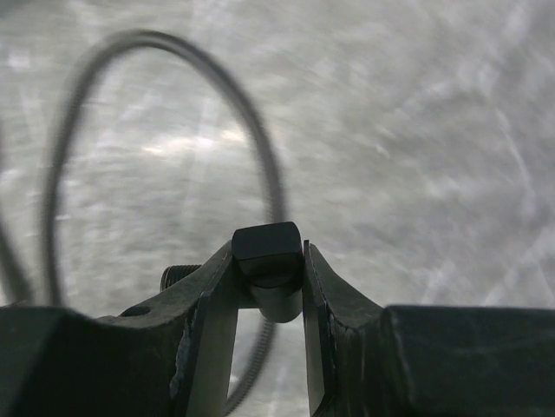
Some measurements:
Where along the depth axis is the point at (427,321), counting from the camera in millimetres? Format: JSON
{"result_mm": 32}

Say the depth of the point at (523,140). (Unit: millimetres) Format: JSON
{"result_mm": 255}

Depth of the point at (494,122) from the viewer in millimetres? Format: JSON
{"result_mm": 257}

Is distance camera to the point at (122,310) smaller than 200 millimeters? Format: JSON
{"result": false}

